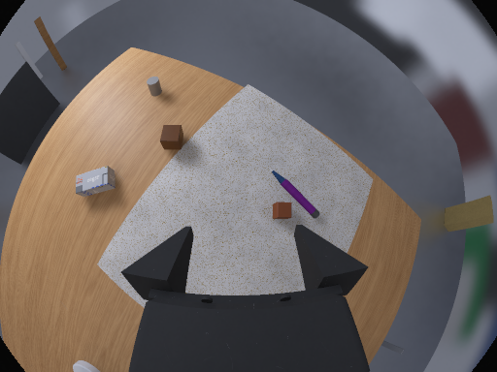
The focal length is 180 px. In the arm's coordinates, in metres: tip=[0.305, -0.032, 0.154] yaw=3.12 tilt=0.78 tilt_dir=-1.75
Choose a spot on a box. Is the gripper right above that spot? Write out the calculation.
Box: at (95, 181)
Spot straight below the gripper: (227, 232)
Gap right in the image ≈ -0.221 m
Gap up in the image ≈ 0.068 m
Image right, in the arm's axes = (cos(yaw), sin(yaw)) = (cos(3.12), sin(3.12)) = (-1.000, 0.022)
Image up, in the arm's axes = (-sin(yaw), cos(yaw)) = (-0.022, -1.000)
Move = gap right × image right + gap up × image up = -0.221 × (-1.000, 0.022) + 0.068 × (-0.022, -1.000) = (0.220, -0.073) m
Target = tip + move = (0.305, -0.032) + (0.220, -0.073) = (0.525, -0.105) m
Distance to move = √(0.220² + (-0.073)²) = 0.232 m
Lined up (within 0.02 m)? 0.232 ≥ 0.02, so no
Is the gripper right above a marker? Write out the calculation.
Marker: at (296, 195)
Spot straight below the gripper: (227, 232)
Gap right in the image ≈ 0.110 m
Gap up in the image ≈ 0.057 m
Image right, in the arm's axes = (cos(yaw), sin(yaw)) = (cos(3.12), sin(3.12)) = (-1.000, 0.022)
Image up, in the arm's axes = (-sin(yaw), cos(yaw)) = (-0.022, -1.000)
Move = gap right × image right + gap up × image up = 0.110 × (-1.000, 0.022) + 0.057 × (-0.022, -1.000) = (-0.111, -0.055) m
Target = tip + move = (0.305, -0.032) + (-0.111, -0.055) = (0.194, -0.087) m
Distance to move = √((-0.111)² + (-0.055)²) = 0.124 m
Lined up (within 0.02 m)? 0.124 ≥ 0.02, so no
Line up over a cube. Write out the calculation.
Cube: at (172, 137)
Spot straight below the gripper: (227, 232)
Gap right in the image ≈ -0.090 m
Gap up in the image ≈ 0.141 m
Image right, in the arm's axes = (cos(yaw), sin(yaw)) = (cos(3.12), sin(3.12)) = (-1.000, 0.022)
Image up, in the arm's axes = (-sin(yaw), cos(yaw)) = (-0.022, -1.000)
Move = gap right × image right + gap up × image up = -0.090 × (-1.000, 0.022) + 0.141 × (-0.022, -1.000) = (0.087, -0.143) m
Target = tip + move = (0.305, -0.032) + (0.087, -0.143) = (0.392, -0.175) m
Distance to move = √(0.087² + (-0.143)²) = 0.167 m
Already lined up (within 0.02 m)? 0.167 ≥ 0.02, so no
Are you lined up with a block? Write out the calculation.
Block: at (281, 210)
Spot straight below the gripper: (227, 232)
Gap right in the image ≈ 0.078 m
Gap up in the image ≈ 0.031 m
Image right, in the arm's axes = (cos(yaw), sin(yaw)) = (cos(3.12), sin(3.12)) = (-1.000, 0.022)
Image up, in the arm's axes = (-sin(yaw), cos(yaw)) = (-0.022, -1.000)
Move = gap right × image right + gap up × image up = 0.078 × (-1.000, 0.022) + 0.031 × (-0.022, -1.000) = (-0.079, -0.029) m
Target = tip + move = (0.305, -0.032) + (-0.079, -0.029) = (0.226, -0.061) m
Distance to move = √((-0.079)² + (-0.029)²) = 0.084 m
Lined up (within 0.02 m)? 0.084 ≥ 0.02, so no
